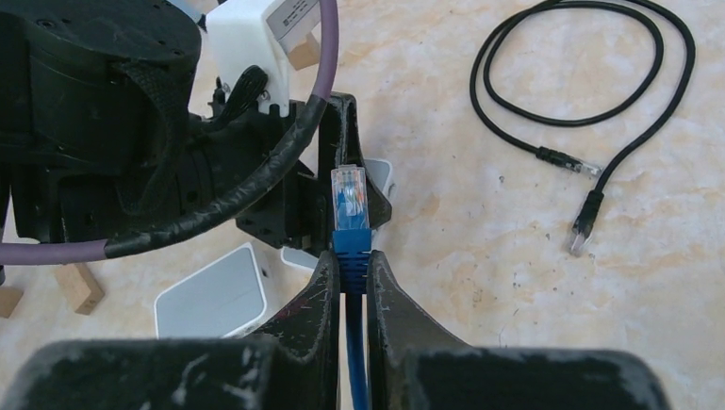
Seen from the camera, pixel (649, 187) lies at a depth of 269 millimeters.
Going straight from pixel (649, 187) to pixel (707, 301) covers 78 millimeters.
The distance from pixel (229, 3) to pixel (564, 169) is 247 millimeters.
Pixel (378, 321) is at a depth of 85 millimeters.
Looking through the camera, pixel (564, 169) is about 296 millimeters away.
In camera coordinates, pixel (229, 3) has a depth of 218 millimeters.
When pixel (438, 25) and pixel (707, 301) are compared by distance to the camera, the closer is pixel (707, 301).
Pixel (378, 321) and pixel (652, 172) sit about 275 millimeters from each other.
